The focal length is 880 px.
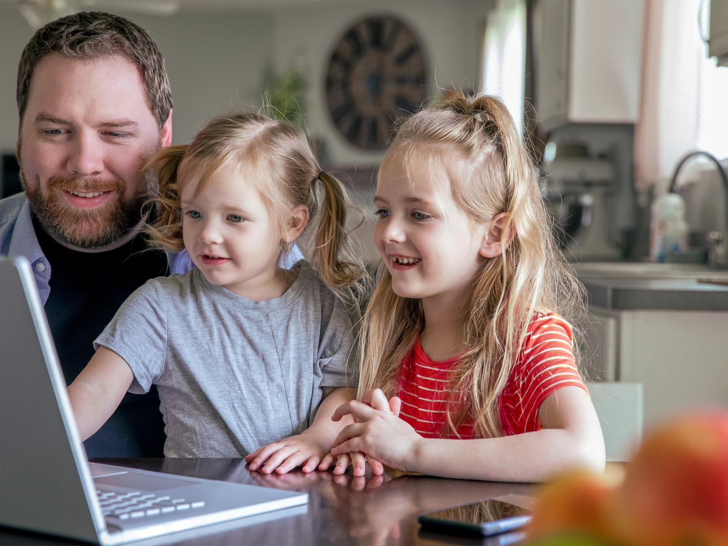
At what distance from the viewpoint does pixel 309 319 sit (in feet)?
4.22

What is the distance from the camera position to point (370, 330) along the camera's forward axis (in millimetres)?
1238

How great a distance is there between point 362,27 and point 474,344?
613cm

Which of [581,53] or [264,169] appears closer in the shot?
[264,169]

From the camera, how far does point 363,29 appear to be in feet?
22.9

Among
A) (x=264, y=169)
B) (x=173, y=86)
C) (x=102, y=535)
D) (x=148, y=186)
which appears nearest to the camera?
(x=102, y=535)

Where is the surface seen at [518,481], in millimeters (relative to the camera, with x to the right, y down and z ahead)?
(164, 221, 939)

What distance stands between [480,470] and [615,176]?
11.2 ft

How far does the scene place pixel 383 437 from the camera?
3.18ft

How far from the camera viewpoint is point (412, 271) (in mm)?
1183

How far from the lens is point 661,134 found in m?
3.74

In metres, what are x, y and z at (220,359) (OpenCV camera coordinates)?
(-0.20, 0.12, 1.25)

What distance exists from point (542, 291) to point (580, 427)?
0.31m

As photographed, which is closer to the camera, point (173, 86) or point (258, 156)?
point (258, 156)

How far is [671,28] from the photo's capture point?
3662mm

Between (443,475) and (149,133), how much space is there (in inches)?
35.4

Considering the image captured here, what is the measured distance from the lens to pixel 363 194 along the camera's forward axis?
6926mm

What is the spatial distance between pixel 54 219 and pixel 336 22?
19.4ft

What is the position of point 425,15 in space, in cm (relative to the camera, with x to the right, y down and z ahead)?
(47, -199, 679)

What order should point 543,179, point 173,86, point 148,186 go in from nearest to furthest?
1. point 148,186
2. point 543,179
3. point 173,86

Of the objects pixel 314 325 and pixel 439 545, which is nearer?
pixel 439 545

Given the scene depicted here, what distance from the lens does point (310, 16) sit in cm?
717

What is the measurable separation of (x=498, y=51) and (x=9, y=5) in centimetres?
305
